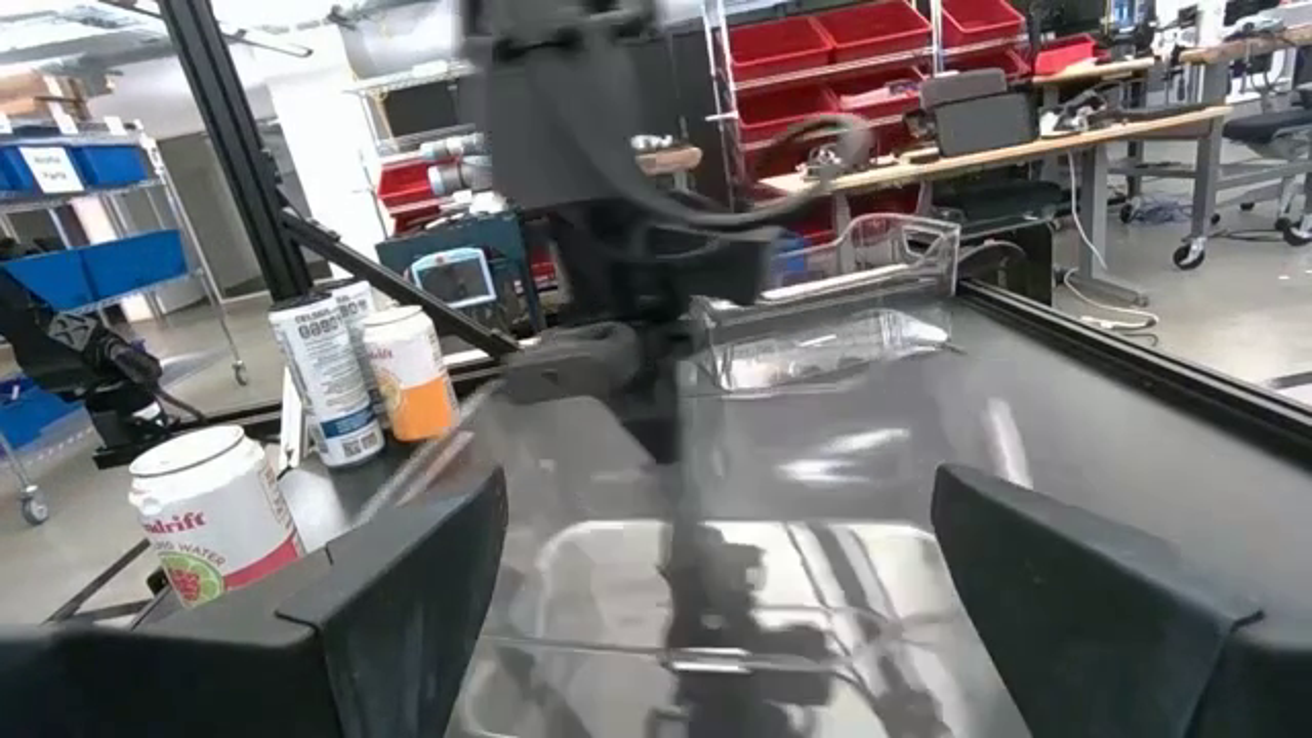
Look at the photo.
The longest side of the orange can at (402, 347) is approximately twelve centimetres.
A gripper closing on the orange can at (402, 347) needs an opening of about six centimetres.
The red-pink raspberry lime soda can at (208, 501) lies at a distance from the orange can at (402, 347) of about twenty-seven centimetres.
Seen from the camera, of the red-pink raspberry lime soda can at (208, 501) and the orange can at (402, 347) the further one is the orange can.
